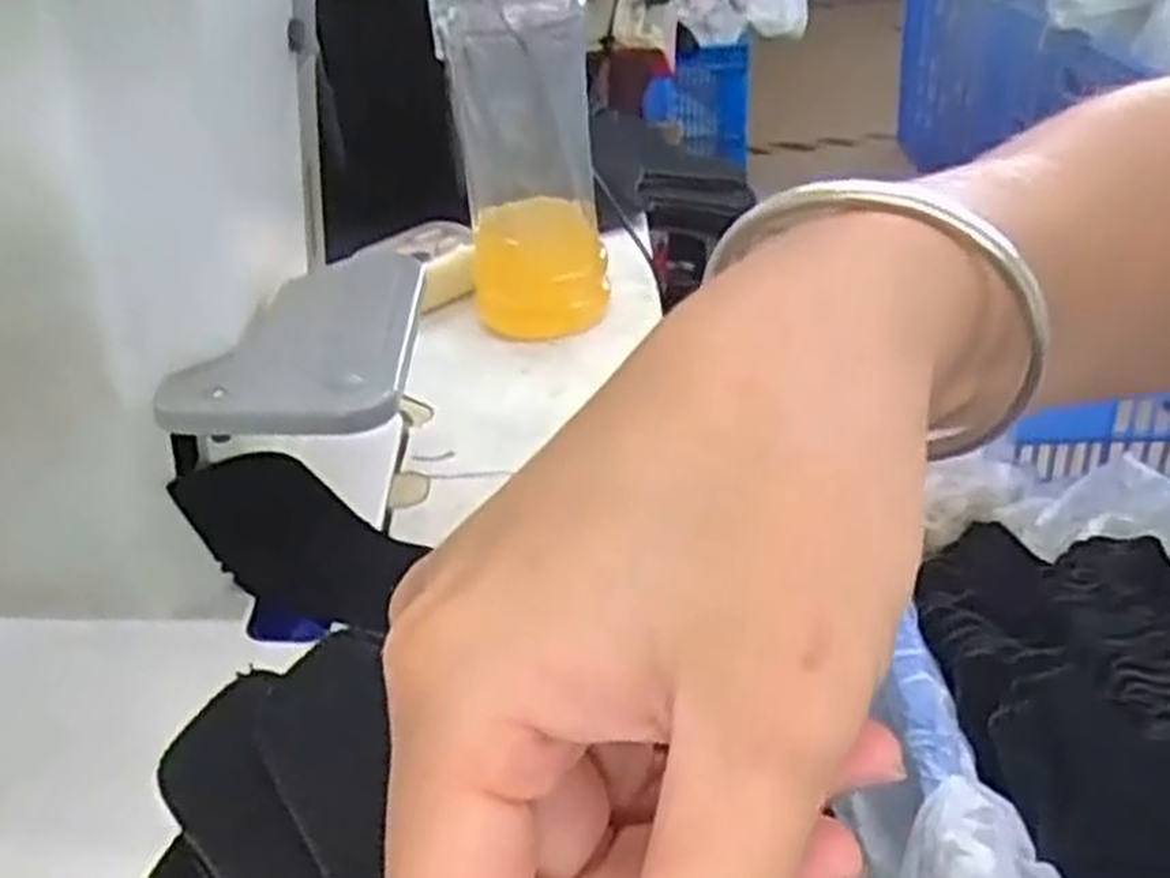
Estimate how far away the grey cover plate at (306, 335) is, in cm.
34.8
